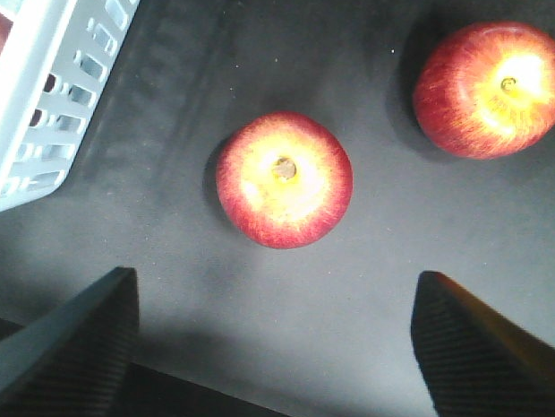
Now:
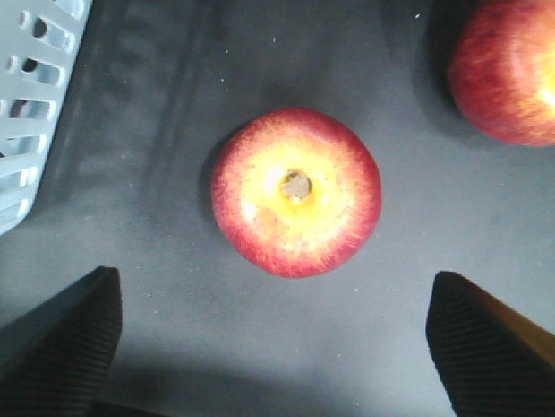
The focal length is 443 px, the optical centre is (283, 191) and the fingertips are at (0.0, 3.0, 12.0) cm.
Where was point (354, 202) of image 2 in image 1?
[328, 184]
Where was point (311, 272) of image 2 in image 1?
[291, 240]
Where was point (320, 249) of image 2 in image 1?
[299, 220]
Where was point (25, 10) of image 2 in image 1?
[92, 17]
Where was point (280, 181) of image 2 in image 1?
[272, 164]
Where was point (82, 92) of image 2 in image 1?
[116, 90]
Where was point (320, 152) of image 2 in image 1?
[305, 144]
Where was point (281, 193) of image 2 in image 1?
[272, 173]
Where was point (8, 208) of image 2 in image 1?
[48, 174]
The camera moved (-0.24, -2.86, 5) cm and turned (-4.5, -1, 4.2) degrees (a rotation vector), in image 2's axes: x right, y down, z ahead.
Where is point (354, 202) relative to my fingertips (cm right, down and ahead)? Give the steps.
Match in image 1: (328, 184)
Lens distortion: small
Without the rotation = (328, 184) rotated by (4.5, 1, -4.2) degrees = (334, 145)
Disparity in y = 145 - 202 = -57 px
Pixels from centre = 145 - 191 = -46 px
Depth = (focal length * move down - pixels from centre * move ahead) / disparity = (443 * (-2.86) - (-46) * 5) / (-57) = (-1266.98 - (-230)) / (-57) = -1036.98 / (-57) = 18.2 cm
Right of the camera = (x - centre x) * depth / focal length = (354 - 283) * 18.2 / 443 = 2.9 cm
Down from the camera = (y - centre y) * depth / focal length = (202 - 191) * 18.2 / 443 = 0.5 cm
From the fingertips = (right, down, depth) - fingertips = (2.9, 0.5, 18.2) - (0.0, 3.0, 12.0) = (2.9, -2.5, 6.2) cm
Is that point where the fingertips would close? no
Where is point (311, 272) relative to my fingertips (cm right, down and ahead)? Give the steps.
Match in image 1: (291, 240)
Lens distortion: small
Without the rotation = (291, 240) rotated by (4.5, 1, -4.2) degrees = (301, 204)
Disparity in y = 204 - 272 = -68 px
Pixels from centre = 204 - 191 = 13 px
Depth = (focal length * move down - pixels from centre * move ahead) / disparity = (443 * (-2.86) - 13 * 5) / (-68) = (-1266.98 - 65) / (-68) = -1331.98 / (-68) = 19.6 cm
Right of the camera = (x - centre x) * depth / focal length = (311 - 283) * 19.6 / 443 = 1.2 cm
Down from the camera = (y - centre y) * depth / focal length = (272 - 191) * 19.6 / 443 = 3.6 cm
From the fingertips = (right, down, depth) - fingertips = (1.2, 3.6, 19.6) - (0.0, 3.0, 12.0) = (1.2, 0.6, 7.6) cm
Is that point where the fingertips would close? no
